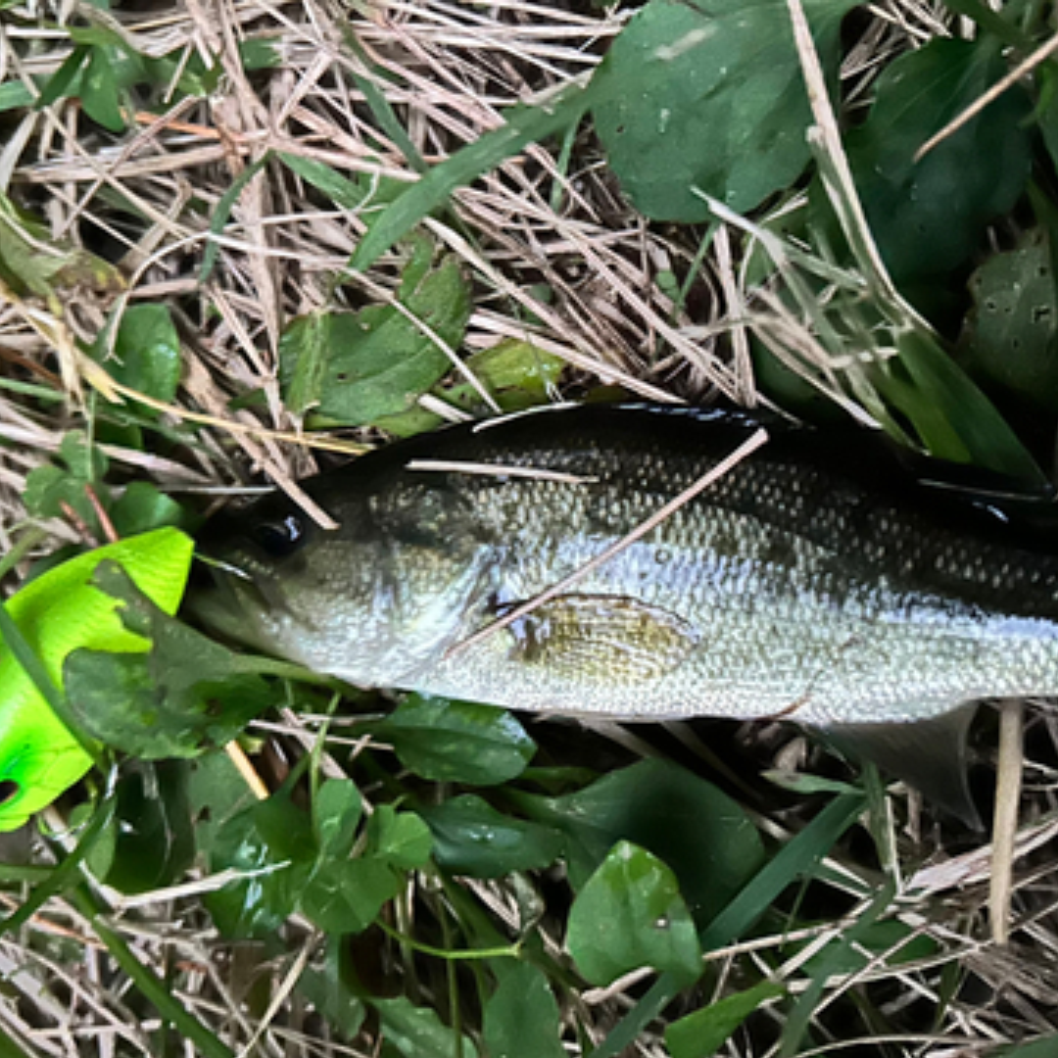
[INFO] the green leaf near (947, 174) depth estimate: 18.8 centimeters
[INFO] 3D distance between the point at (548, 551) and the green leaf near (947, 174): 8.3 centimeters
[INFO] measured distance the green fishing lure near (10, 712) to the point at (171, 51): 11.6 centimeters
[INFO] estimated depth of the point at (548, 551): 19.4 centimeters
